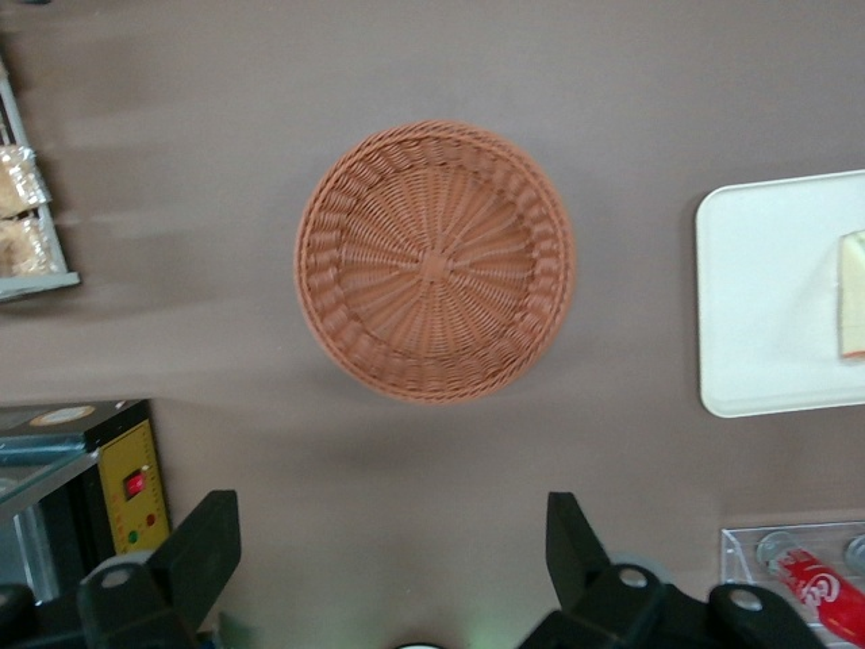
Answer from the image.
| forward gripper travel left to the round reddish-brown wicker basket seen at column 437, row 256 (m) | 0.443 |
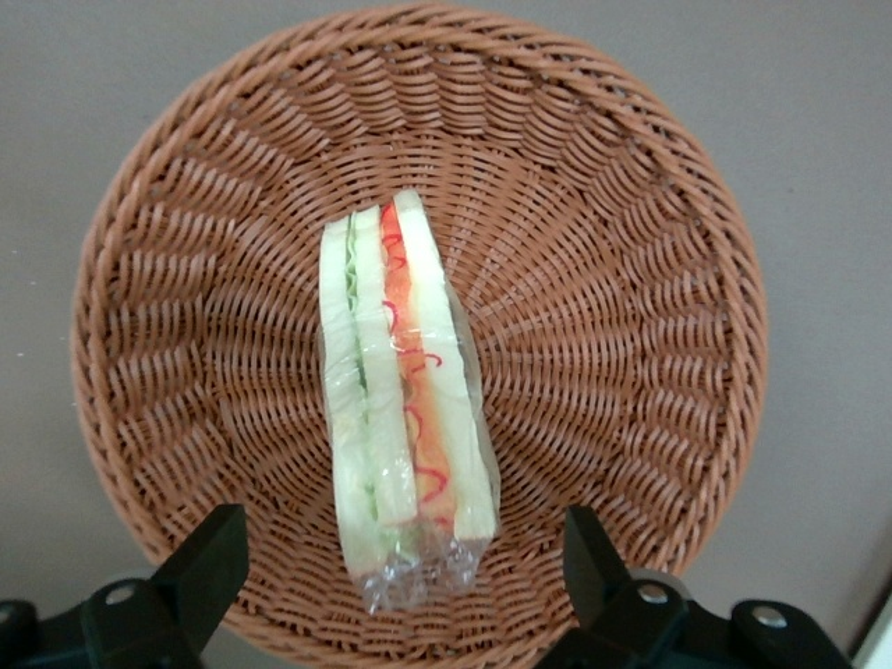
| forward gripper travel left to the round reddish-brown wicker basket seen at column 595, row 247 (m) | 0.113 |
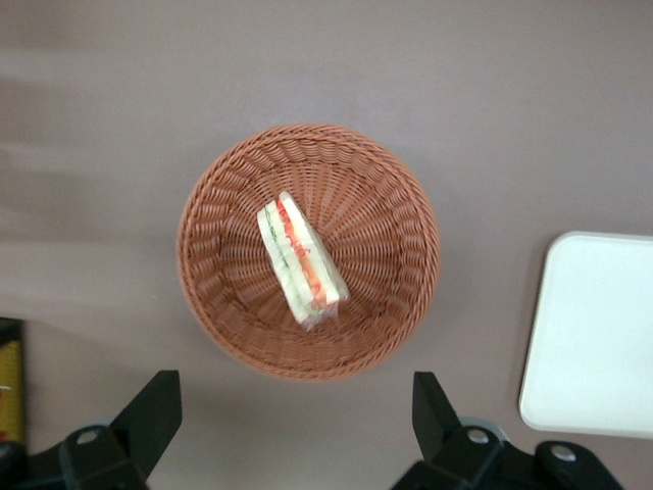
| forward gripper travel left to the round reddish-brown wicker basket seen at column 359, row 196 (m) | 0.321 |
